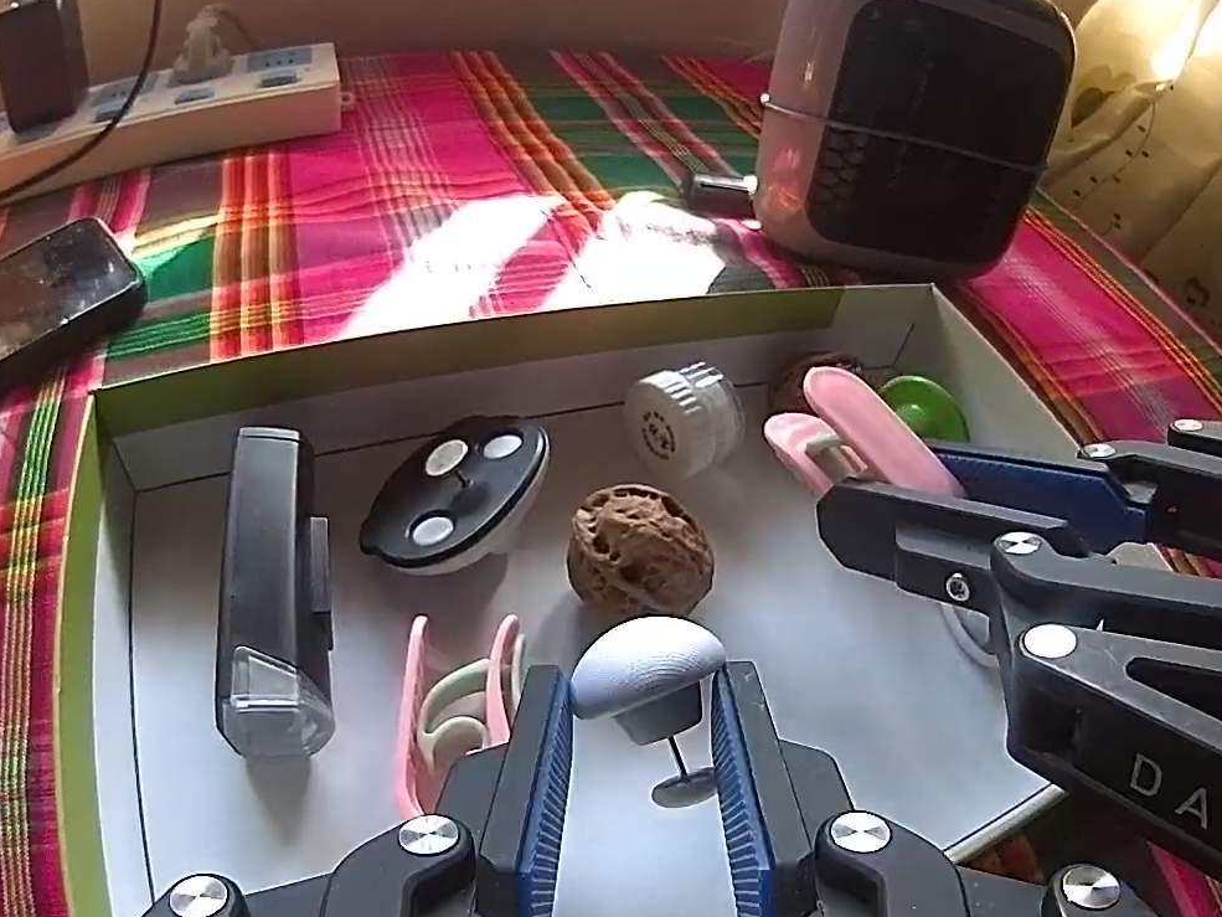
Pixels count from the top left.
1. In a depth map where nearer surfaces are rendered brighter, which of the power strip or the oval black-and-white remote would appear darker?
The power strip.
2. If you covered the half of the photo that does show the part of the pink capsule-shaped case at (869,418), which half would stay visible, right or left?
Left.
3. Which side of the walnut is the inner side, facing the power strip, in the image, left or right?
Left.
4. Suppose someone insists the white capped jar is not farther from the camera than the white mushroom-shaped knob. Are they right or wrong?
Wrong.
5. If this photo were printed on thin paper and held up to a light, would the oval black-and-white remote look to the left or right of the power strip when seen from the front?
Right.
